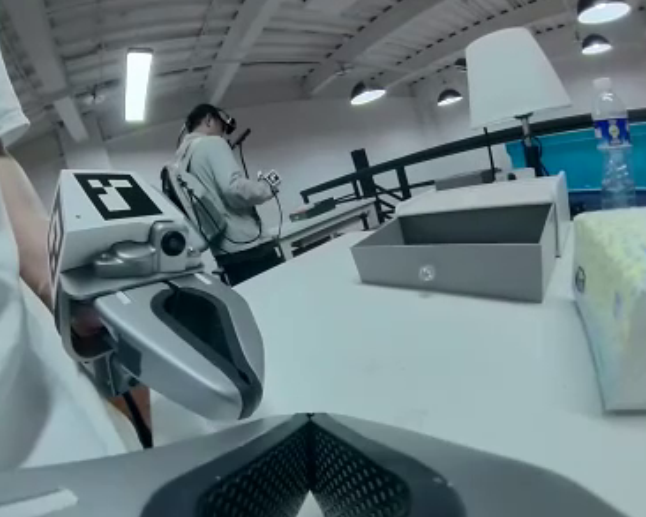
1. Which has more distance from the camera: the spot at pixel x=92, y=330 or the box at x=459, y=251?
The box at x=459, y=251 sits farther back.
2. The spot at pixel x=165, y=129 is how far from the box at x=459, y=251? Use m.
Around 3.92 metres.
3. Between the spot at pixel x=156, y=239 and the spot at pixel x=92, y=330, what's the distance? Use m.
My estimate is 0.07 metres.
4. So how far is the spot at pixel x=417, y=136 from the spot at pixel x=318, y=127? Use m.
Around 1.85 metres, point to point.
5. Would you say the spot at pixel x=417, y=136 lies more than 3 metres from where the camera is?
yep
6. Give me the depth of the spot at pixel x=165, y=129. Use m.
I'd say 3.03 metres.
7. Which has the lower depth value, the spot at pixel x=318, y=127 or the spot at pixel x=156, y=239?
It's the spot at pixel x=156, y=239.
